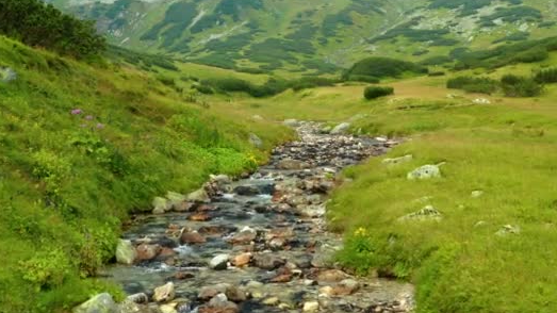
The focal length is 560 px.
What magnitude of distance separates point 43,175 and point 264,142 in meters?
31.2

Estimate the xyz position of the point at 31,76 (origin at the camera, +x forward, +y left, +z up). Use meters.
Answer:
(31.11, 13.86, 4.51)

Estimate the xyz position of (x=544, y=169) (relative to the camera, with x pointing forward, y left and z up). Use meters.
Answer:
(27.28, -12.86, -0.64)

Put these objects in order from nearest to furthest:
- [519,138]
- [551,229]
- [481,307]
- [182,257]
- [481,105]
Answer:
1. [481,307]
2. [551,229]
3. [182,257]
4. [519,138]
5. [481,105]

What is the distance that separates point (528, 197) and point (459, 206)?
2776 millimetres

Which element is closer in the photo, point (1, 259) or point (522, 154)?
point (1, 259)

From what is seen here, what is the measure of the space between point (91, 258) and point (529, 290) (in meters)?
12.7

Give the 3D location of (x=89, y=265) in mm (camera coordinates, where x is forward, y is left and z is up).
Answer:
(17490, 5944, -3442)

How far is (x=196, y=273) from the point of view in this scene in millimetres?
18349

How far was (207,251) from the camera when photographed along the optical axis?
68.7ft

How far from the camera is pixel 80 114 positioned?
101 ft

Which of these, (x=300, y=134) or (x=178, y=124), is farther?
(x=300, y=134)

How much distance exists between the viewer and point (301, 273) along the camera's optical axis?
59.9ft

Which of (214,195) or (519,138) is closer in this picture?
(214,195)

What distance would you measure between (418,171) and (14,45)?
79.5 ft

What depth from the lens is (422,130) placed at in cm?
5955

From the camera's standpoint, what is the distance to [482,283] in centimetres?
1385

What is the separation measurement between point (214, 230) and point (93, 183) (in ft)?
18.2

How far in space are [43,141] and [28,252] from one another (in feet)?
31.7

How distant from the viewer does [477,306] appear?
1332 cm

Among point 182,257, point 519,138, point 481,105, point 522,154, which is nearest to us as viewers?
point 182,257

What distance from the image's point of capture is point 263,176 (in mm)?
37387

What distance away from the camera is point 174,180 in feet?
99.1
